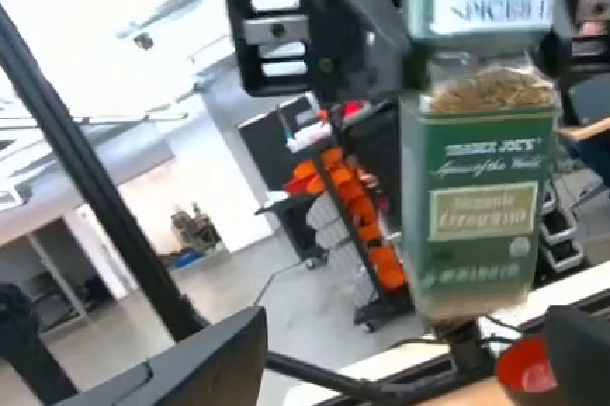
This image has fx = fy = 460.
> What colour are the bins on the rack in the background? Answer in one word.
Orange
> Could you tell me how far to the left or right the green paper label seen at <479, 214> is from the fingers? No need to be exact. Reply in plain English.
Just about 1 inch right.
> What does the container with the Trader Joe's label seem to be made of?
Clear glass or plastic
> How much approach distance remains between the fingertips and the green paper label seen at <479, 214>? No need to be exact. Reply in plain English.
Something like 1 inch.
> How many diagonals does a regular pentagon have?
Five diagonals
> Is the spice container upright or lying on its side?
The spice container is upright.
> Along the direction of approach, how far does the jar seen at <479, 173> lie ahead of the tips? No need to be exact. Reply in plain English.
Approximately 1 inch.
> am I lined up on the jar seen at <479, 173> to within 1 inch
no
